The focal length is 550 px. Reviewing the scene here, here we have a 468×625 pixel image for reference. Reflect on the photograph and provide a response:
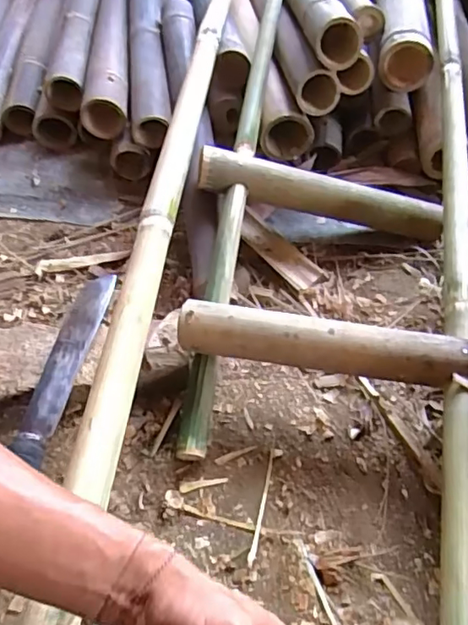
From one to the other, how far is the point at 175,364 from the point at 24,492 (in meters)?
0.29

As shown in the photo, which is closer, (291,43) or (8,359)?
(8,359)

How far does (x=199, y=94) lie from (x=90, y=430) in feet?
1.56

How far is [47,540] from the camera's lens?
1.074 feet

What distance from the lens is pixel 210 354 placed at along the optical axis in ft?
2.00

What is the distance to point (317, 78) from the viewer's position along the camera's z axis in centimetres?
74.7

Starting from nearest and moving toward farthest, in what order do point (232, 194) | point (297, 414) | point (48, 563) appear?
point (48, 563) → point (297, 414) → point (232, 194)

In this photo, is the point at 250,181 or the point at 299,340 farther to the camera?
the point at 250,181

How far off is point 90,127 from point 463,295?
60.0 centimetres

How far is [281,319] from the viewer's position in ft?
1.88

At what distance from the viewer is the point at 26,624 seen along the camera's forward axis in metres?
0.39

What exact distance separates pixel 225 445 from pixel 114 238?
37.0 centimetres

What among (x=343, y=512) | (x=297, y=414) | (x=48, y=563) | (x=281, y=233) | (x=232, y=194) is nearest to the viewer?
(x=48, y=563)

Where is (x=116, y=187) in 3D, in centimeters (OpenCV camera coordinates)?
(-17.7, -19.1, 86.0)

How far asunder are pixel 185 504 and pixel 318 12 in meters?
0.63

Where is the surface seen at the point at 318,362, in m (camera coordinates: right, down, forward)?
(0.088, 0.051, 0.564)

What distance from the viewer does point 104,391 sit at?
484 millimetres

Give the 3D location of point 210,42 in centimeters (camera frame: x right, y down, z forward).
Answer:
(-3.0, -37.6, 77.1)

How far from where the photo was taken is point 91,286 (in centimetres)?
69.9

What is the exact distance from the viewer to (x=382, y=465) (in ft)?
1.91

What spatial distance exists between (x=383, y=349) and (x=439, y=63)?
0.52 m

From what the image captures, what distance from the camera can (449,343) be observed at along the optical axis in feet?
1.77
